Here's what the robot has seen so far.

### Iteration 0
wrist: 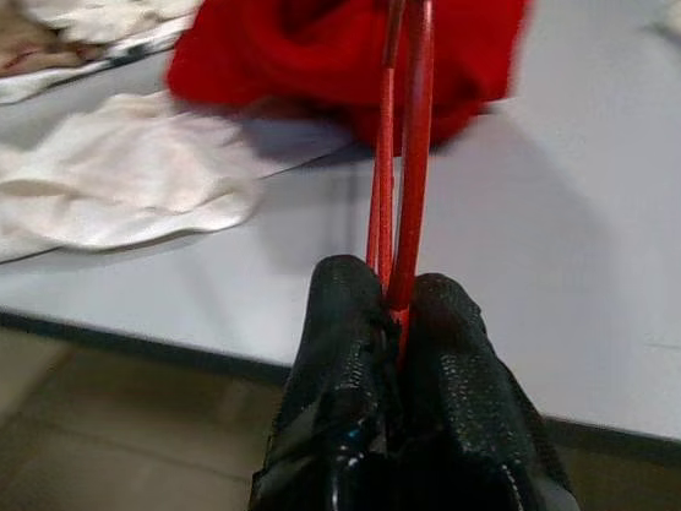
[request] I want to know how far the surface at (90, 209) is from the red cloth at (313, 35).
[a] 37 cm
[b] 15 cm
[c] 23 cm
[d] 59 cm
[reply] b
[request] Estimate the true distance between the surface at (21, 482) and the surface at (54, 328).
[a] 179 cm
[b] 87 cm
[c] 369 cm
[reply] b
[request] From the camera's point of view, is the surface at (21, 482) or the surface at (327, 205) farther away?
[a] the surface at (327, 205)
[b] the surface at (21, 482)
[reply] b
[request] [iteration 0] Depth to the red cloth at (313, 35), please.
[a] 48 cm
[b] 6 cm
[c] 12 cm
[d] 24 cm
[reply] d
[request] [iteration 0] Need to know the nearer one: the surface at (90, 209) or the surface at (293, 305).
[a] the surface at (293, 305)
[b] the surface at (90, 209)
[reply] a

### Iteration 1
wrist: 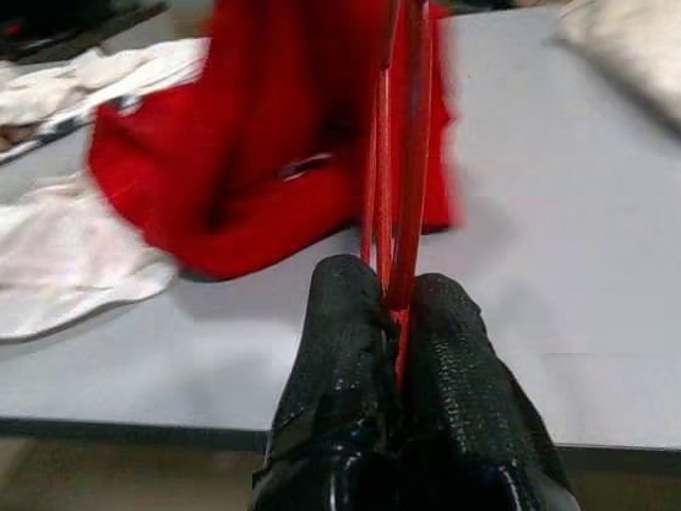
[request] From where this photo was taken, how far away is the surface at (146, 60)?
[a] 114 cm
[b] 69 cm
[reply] b
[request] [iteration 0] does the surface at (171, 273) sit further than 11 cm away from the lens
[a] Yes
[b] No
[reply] a
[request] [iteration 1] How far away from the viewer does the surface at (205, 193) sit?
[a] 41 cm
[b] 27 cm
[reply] b
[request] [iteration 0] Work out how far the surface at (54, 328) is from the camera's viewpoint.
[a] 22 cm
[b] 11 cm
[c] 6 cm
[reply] a
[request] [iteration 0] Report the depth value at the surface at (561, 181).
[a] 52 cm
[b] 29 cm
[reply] b
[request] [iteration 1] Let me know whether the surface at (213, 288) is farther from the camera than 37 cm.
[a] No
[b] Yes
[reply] a
